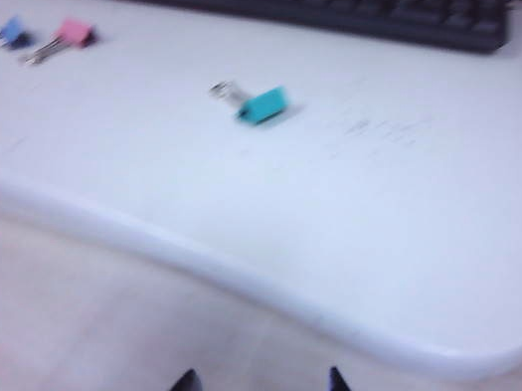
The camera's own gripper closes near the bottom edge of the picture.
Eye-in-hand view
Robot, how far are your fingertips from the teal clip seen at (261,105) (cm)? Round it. I'd put it at 17 cm.
